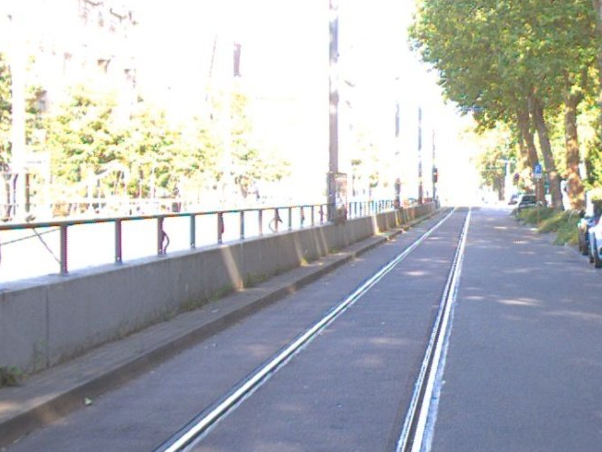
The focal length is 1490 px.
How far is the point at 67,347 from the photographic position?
1274 cm

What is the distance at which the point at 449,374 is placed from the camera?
12.5m

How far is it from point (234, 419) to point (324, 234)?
23.5 meters

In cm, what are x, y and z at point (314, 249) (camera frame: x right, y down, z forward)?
(30, 48, 3165)

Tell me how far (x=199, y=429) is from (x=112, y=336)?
14.9 ft

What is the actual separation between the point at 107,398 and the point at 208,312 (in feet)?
20.1

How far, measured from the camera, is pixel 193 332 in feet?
50.3

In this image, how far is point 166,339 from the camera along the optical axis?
555 inches

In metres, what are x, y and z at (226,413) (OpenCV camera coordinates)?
(-0.52, 1.26, 10.75)

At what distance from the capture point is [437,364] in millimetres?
13470

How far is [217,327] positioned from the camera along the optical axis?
55.0ft

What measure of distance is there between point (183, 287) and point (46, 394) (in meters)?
7.20

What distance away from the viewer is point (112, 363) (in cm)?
1225

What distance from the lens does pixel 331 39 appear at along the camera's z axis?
125 ft

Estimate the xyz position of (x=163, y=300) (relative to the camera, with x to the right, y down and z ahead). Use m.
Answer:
(-1.47, 0.77, 16.61)

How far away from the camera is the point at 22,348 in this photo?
11.5 meters
